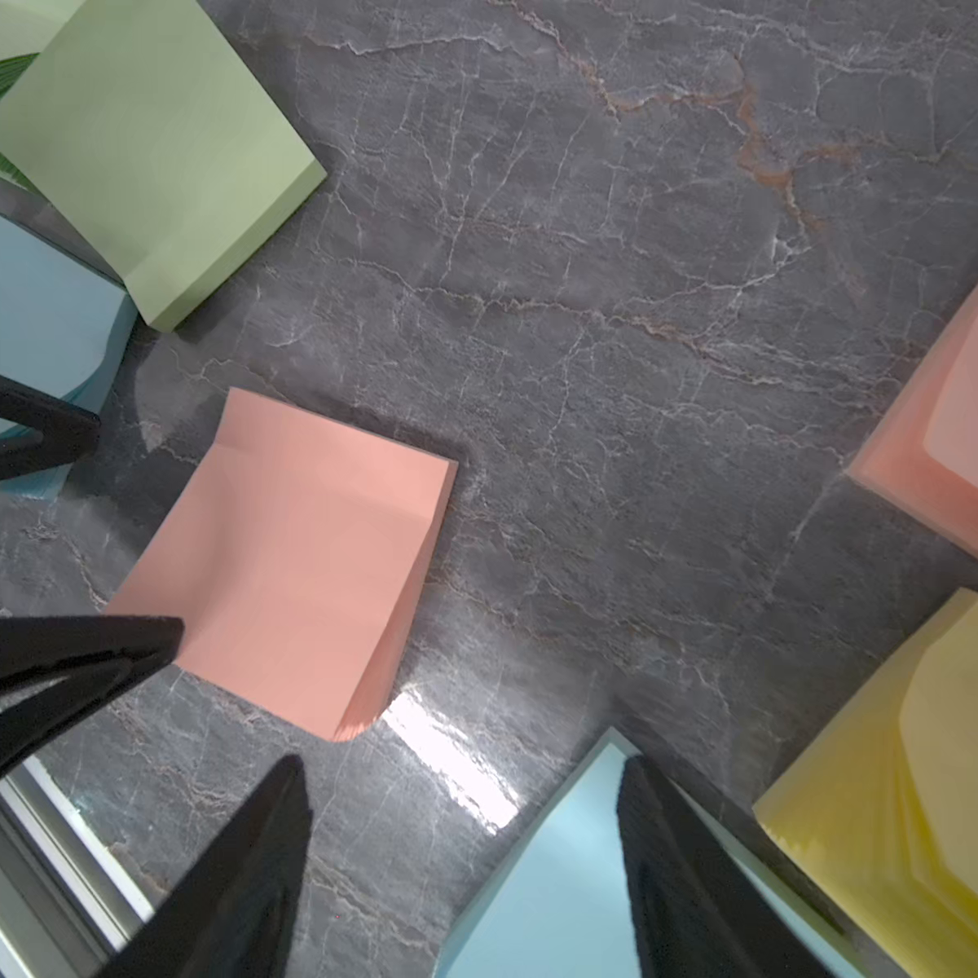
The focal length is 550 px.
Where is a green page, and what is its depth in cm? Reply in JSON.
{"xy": [138, 120], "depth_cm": 18.0}
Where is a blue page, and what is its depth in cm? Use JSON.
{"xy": [18, 310], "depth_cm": 20.3}
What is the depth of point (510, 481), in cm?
16.9
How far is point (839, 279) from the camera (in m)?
0.153
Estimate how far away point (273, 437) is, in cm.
17.4
